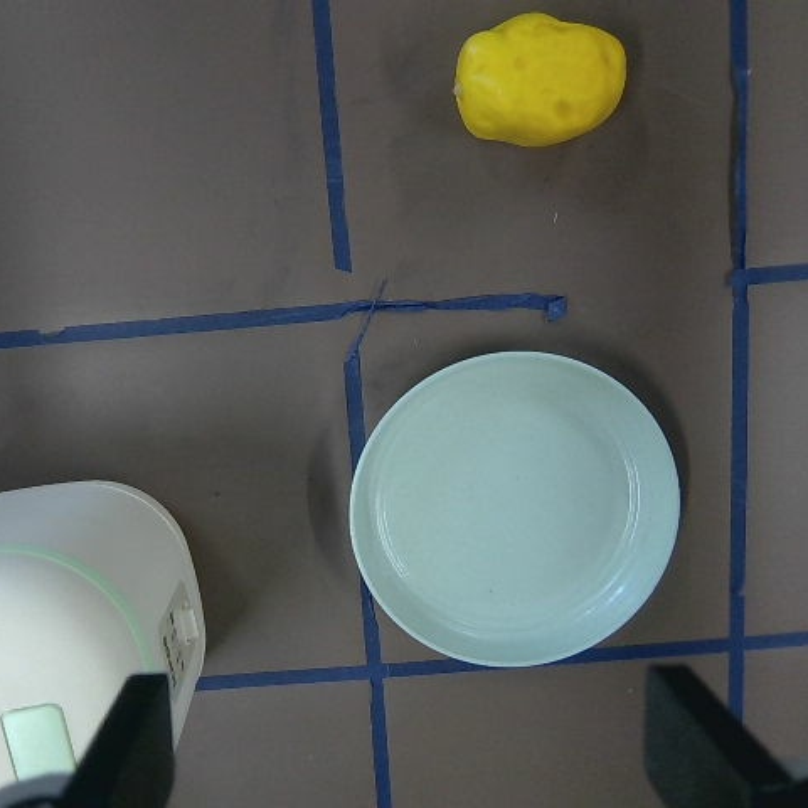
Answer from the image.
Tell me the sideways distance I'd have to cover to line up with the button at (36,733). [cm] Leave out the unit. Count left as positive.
14.1
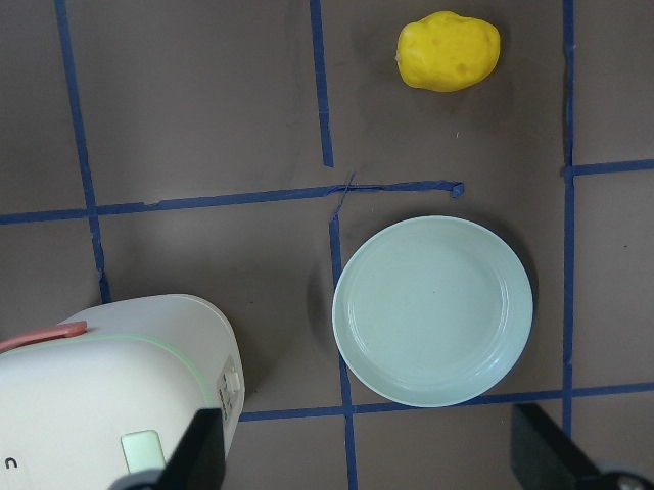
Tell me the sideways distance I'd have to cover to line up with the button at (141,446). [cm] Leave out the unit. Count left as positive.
14.1
